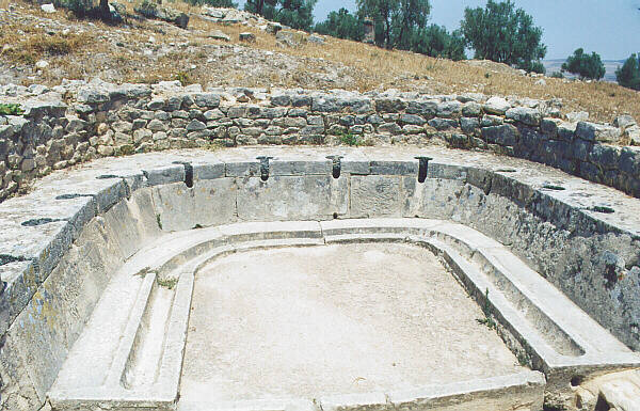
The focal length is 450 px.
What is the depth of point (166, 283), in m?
5.79
